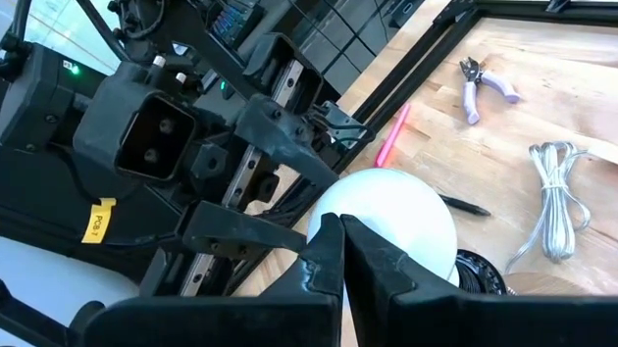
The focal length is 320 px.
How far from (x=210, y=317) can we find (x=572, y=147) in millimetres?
385

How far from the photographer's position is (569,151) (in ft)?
1.003

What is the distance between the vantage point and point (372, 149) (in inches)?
19.19

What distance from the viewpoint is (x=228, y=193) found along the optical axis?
0.185 meters

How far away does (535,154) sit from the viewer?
0.324 metres

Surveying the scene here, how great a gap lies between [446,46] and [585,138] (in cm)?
23.2

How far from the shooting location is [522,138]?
1.142 ft

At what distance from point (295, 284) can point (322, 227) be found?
0.112 ft

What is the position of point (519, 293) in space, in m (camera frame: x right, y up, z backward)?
(0.185, -0.105, -0.274)

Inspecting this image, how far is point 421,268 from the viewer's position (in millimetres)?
69

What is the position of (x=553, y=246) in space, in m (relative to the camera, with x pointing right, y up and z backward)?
(0.225, -0.067, -0.287)

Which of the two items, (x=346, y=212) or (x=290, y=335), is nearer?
(x=290, y=335)

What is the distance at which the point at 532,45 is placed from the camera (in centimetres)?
38.6

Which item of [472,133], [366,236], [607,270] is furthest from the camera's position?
[472,133]

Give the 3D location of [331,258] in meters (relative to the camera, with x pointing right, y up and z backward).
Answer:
(0.005, -0.020, -0.074)

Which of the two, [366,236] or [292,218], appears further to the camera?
[292,218]

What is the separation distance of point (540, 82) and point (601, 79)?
5.3 centimetres

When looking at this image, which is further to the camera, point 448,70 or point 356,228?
point 448,70

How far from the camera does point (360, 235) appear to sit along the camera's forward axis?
0.088 meters

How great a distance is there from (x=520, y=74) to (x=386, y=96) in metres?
0.185

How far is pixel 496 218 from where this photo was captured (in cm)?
33.2

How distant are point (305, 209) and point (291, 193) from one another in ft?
0.119

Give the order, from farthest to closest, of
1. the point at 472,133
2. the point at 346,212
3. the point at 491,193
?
the point at 472,133 → the point at 491,193 → the point at 346,212
